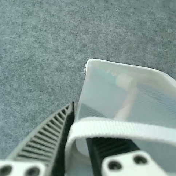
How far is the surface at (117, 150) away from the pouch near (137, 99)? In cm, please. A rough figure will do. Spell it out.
eighteen centimetres

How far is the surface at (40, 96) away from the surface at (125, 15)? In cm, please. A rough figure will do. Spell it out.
twenty centimetres

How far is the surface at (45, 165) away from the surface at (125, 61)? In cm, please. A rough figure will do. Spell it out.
twenty-three centimetres

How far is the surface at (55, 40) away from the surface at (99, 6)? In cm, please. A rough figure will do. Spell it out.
ten centimetres

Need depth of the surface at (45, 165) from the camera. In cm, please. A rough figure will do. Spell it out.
seven centimetres

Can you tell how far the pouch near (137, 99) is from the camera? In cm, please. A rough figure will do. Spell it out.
twenty-five centimetres

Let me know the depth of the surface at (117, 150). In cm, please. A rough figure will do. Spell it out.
eight centimetres

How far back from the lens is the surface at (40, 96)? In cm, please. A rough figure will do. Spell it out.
twenty-six centimetres

